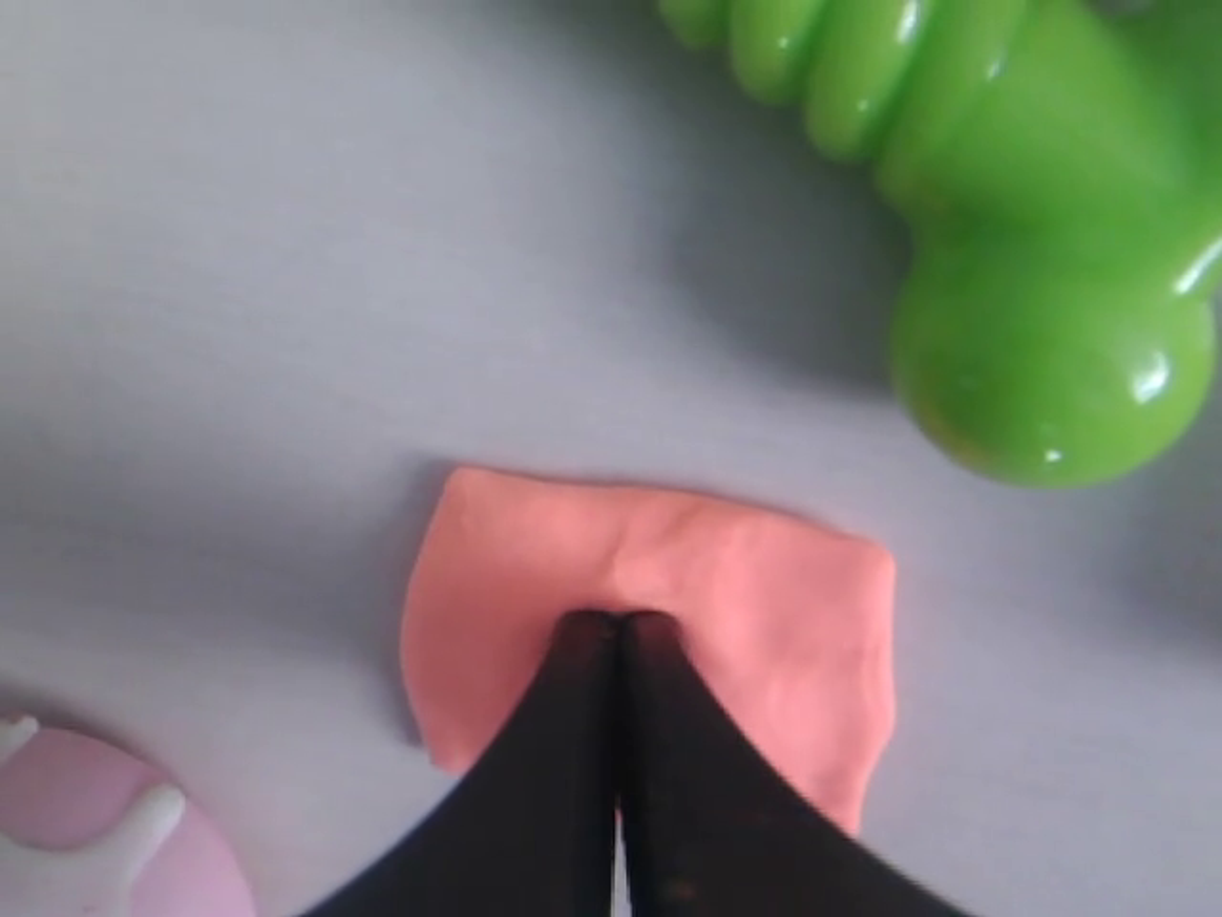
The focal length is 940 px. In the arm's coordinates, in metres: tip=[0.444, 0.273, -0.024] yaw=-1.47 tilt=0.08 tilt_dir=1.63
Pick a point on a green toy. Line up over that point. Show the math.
Green toy: at (1041, 134)
Where the gripper would land: (619, 685)
Error right in the image: about 0.031 m
Error up in the image: about 0.070 m
Image right, in the arm's axes = (cos(yaw), sin(yaw)) = (cos(-1.47), sin(-1.47)) = (0.101, -0.995)
Image up, in the arm's axes = (-sin(yaw), cos(yaw)) = (0.995, 0.101)
Move = error right * image right + error up * image up = 0.031 * (0.101, -0.995) + 0.070 * (0.995, 0.101) = (0.073, -0.024) m
New position = tip + move = (0.444, 0.273) + (0.073, -0.024) = (0.517, 0.249) m
Length of the move = sqrt(0.073^2 + (-0.024)^2) = 0.077 m
Lined up before moving (within 0.02 m)? 0.077 >= 0.02, so no
